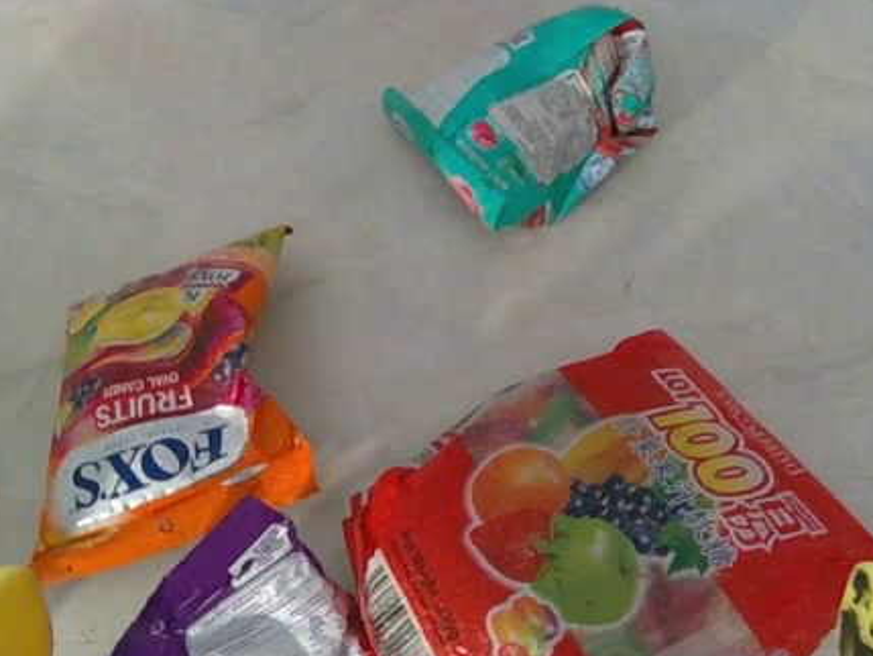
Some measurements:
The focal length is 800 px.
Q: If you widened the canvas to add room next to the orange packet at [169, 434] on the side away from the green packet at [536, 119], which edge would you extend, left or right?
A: left
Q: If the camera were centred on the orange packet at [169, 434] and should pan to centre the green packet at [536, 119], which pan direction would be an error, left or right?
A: left
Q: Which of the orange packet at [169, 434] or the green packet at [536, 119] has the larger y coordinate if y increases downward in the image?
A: the orange packet
